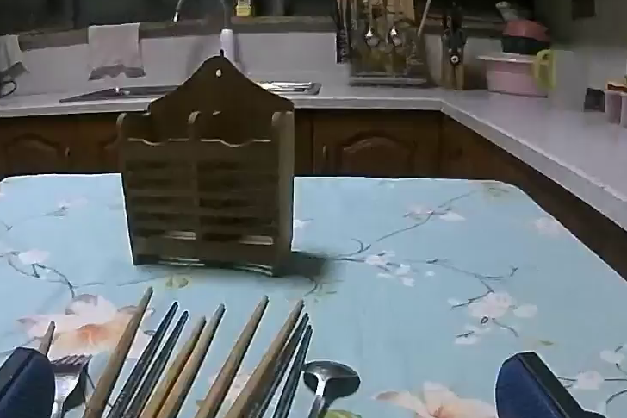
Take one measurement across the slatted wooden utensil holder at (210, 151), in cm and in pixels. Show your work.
True size ≈ 19.0 cm
Edges: (203, 262), (207, 60)
Size in the image = √((207 − 203)² + (262 − 60)²) = 202 px
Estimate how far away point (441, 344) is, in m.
0.34
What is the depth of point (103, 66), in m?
2.01
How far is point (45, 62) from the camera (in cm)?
205.1
